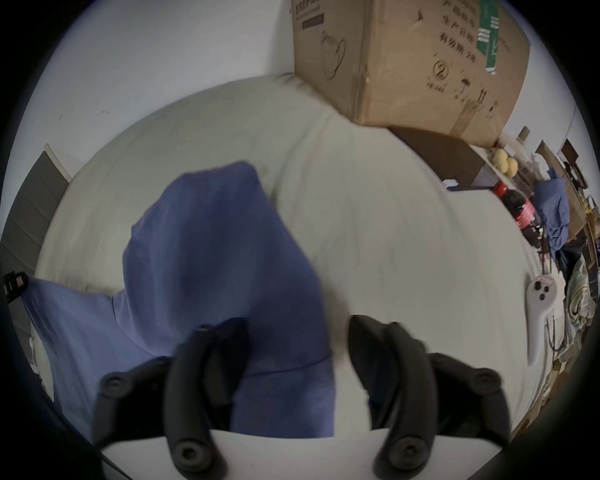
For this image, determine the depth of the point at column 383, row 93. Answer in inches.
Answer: Approximately 7.7 inches.
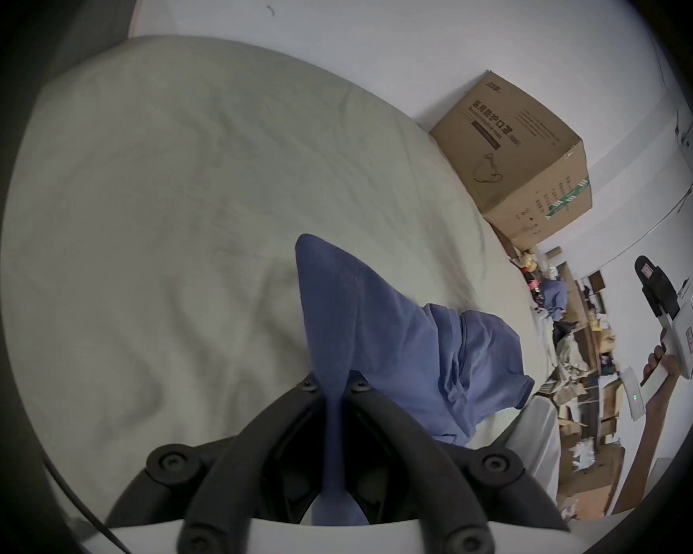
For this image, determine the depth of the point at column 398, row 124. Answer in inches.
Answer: Approximately 25.9 inches.
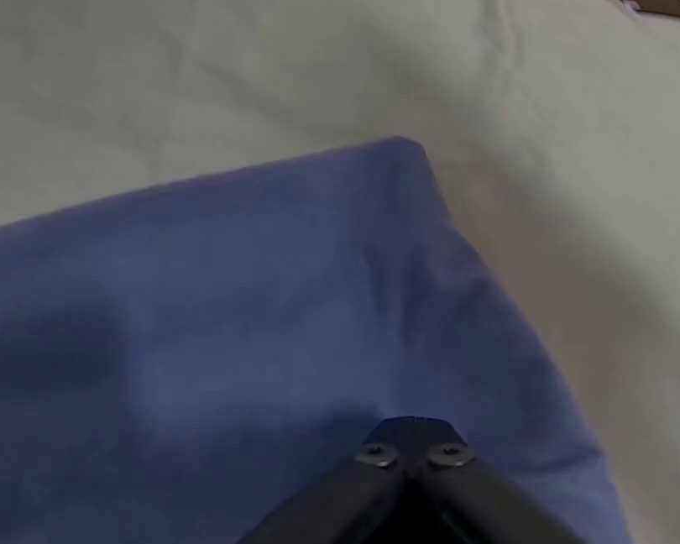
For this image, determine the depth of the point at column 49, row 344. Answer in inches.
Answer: Approximately 5.6 inches.
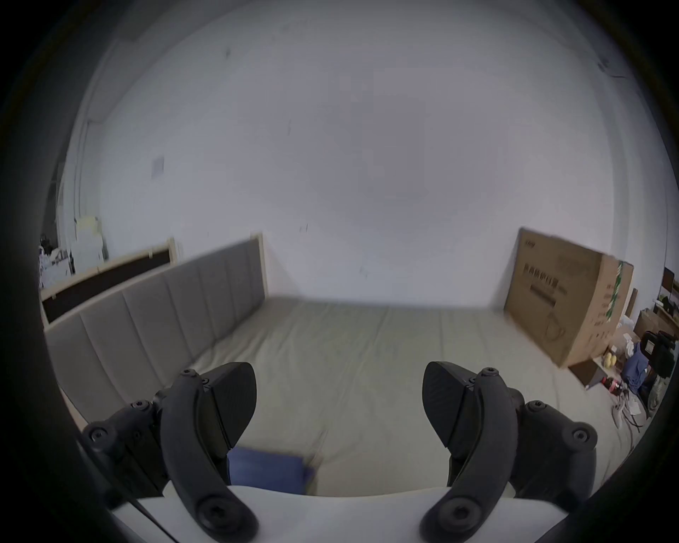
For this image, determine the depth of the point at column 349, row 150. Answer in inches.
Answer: Approximately 35.8 inches.
